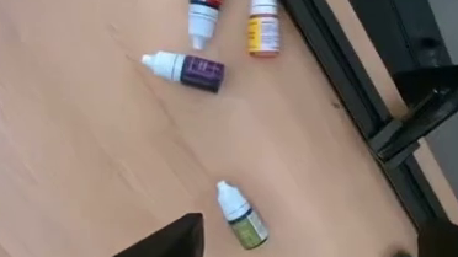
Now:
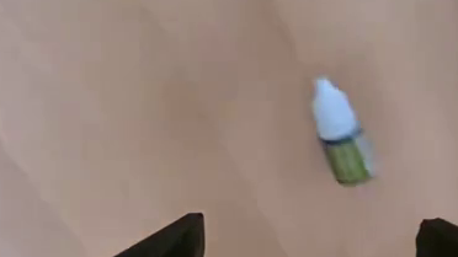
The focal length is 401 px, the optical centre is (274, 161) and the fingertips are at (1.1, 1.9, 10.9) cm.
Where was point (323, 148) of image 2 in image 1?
[230, 227]
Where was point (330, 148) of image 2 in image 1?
[234, 226]
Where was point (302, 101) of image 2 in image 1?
[211, 199]
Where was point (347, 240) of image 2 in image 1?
out of view
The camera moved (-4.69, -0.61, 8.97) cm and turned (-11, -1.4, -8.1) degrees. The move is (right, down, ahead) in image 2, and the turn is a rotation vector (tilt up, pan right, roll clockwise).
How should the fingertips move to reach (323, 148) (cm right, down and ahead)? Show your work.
In image 1: (230, 227)
Lens distortion: small
Without the rotation = (230, 227) rotated by (11, 1.4, 8.1) degrees = (237, 144)
Parallax in x = 237 - 323 = -86 px
Pixels from centre = 237 - 274 = -37 px
Depth = (focal length · move right - pixels from centre · move ahead) / parallax = (401 · (-4.69) - (-37) · 8.97) / (-86) = (-1880.69 - (-331.89)) / (-86) = -1548.8 / (-86) = 18.0 cm
Right of the camera = (x - centre x) · depth / focal length = (323 - 274) · 18.0 / 401 = 2.2 cm
Down from the camera = (y - centre y) · depth / focal length = (148 - 161) · 18.0 / 401 = -0.6 cm
Offset = (right, down, depth) - fingertips = (2.2, -0.6, 18.0) - (1.1, 1.9, 10.9) = (1.1, -2.5, 7.1) cm
Is that point where the fingertips would close? no
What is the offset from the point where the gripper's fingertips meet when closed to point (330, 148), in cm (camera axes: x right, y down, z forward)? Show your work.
In image 1: (234, 226)
Lens distortion: small
Without the rotation = (234, 226) rotated by (11, 1.4, 8.1) degrees = (241, 143)
Parallax in x = 241 - 330 = -89 px
Pixels from centre = 241 - 274 = -33 px
Depth = (focal length · move right - pixels from centre · move ahead) / parallax = (401 · (-4.69) - (-33) · 8.97) / (-89) = (-1880.69 - (-296.01)) / (-89) = -1584.68 / (-89) = 17.8 cm
Right of the camera = (x - centre x) · depth / focal length = (330 - 274) · 17.8 / 401 = 2.5 cm
Down from the camera = (y - centre y) · depth / focal length = (148 - 161) · 17.8 / 401 = -0.6 cm
Offset = (right, down, depth) - fingertips = (2.5, -0.6, 17.8) - (1.1, 1.9, 10.9) = (1.4, -2.5, 6.9) cm
Is that point where the fingertips would close? no
